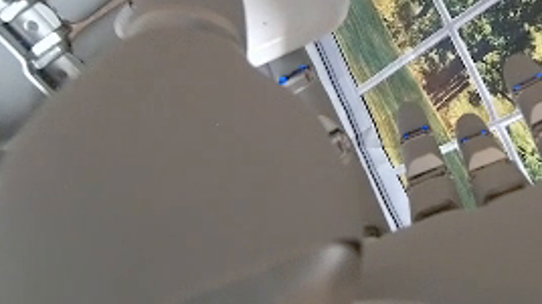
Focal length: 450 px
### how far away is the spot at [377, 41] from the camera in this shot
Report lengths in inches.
Somewhere near 24.3 in.

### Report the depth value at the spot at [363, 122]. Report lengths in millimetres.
Depth: 691 mm.

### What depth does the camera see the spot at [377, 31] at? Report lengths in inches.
About 24.1 in.

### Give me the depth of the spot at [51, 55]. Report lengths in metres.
It's about 0.213 m away.

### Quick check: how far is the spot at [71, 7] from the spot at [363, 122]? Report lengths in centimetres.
The distance is about 53.4 cm.

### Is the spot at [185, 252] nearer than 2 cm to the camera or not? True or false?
False.

